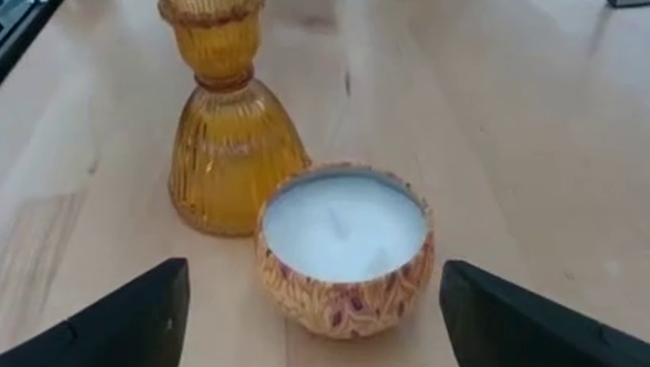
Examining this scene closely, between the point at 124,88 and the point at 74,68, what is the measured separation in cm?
5.3

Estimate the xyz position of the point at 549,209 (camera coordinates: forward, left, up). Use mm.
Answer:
(221, -94, -11)

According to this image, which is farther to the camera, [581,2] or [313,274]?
[581,2]

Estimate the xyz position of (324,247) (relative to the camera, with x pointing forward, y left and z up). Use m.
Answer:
(0.161, 0.001, -0.021)

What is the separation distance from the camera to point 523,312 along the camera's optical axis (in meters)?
0.08

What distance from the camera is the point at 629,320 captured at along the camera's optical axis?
7.09 inches

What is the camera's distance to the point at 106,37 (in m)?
0.36

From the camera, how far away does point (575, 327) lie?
0.08 m

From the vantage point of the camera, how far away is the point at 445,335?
6.91 inches

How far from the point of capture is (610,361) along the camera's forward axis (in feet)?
0.22

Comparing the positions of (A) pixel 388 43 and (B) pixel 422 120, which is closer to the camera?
(B) pixel 422 120

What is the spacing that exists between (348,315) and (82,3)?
15.04 inches

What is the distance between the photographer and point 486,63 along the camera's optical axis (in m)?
0.31

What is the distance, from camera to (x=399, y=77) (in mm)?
304

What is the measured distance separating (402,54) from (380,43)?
0.78 inches

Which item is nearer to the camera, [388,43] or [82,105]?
[82,105]

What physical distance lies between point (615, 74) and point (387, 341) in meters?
0.22
